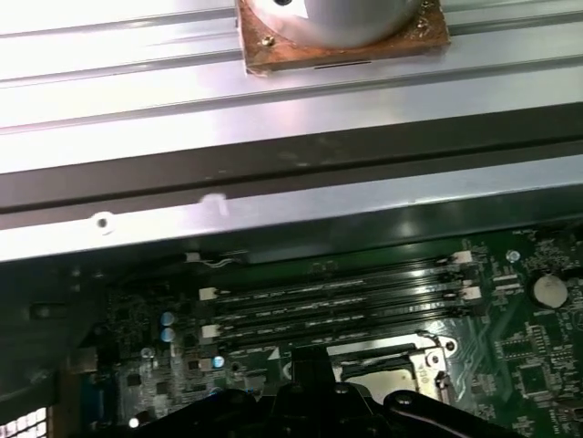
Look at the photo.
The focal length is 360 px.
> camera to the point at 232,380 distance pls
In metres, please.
It's 0.21 metres away.
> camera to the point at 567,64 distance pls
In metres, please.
The depth is 0.28 metres.
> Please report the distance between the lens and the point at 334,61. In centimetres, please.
Looks like 27 centimetres.
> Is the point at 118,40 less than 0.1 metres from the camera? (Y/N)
N.
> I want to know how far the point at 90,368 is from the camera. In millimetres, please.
183 millimetres.
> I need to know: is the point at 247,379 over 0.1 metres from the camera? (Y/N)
Y.
